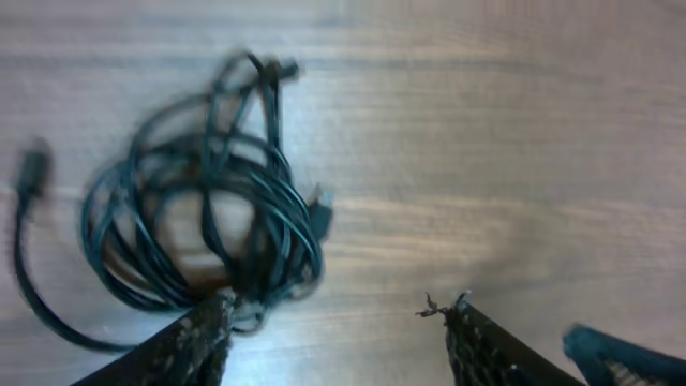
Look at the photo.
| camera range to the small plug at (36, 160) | 184 millimetres |
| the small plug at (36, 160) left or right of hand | left |
